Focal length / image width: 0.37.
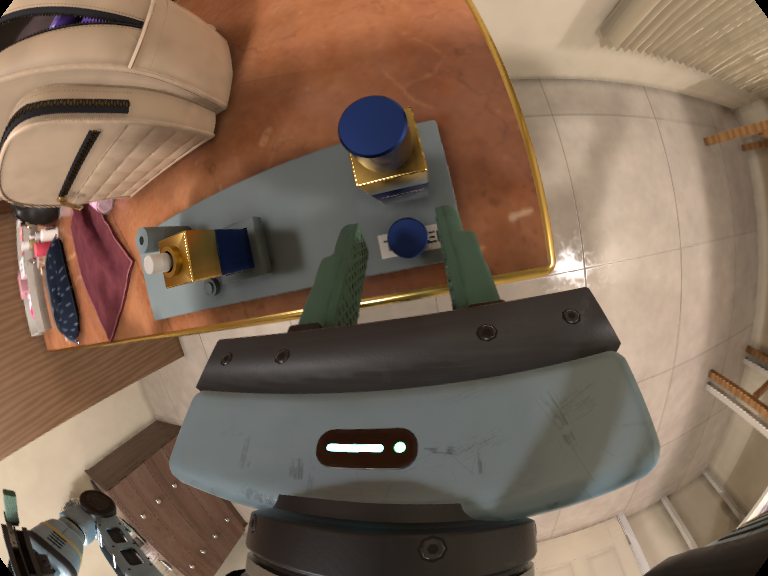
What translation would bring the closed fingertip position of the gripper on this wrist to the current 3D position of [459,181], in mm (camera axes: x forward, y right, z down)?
(55, 50, -52)

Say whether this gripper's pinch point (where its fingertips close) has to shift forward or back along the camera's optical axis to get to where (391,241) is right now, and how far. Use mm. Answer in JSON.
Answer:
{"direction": "forward", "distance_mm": 35}

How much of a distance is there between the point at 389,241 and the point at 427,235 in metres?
0.025

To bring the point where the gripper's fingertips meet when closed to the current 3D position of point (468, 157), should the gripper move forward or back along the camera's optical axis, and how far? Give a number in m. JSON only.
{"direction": "forward", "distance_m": 0.050}

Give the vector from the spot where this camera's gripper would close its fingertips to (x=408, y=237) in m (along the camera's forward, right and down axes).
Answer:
(0.032, 0.007, -0.002)

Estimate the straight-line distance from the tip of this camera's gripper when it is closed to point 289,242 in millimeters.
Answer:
115

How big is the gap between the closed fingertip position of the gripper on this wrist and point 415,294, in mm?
87

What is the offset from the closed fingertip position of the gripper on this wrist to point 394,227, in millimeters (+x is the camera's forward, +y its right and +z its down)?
(33, -2, -9)

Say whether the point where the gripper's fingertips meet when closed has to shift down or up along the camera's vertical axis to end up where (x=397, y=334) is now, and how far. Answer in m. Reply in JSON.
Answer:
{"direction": "down", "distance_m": 0.042}

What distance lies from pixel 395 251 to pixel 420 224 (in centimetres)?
2.4

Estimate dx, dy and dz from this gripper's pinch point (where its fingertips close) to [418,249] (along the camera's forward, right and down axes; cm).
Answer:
(3.3, 1.4, 0.6)

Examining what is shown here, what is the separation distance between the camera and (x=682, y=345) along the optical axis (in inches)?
32.40

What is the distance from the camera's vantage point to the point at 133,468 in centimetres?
94.8

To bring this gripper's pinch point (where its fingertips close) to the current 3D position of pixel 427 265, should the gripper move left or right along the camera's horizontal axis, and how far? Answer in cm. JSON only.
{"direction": "right", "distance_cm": 2.5}

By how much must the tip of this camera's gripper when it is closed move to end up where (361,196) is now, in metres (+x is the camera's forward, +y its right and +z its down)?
(0.058, -0.026, -0.039)

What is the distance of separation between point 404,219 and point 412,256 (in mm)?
25

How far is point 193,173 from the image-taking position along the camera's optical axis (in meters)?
0.244

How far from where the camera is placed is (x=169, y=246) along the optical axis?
0.477ft

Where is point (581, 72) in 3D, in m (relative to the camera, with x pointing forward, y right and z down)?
(0.678, 0.768, -0.838)

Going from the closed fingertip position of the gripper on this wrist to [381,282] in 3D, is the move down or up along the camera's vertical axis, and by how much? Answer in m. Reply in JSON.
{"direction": "down", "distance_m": 0.026}
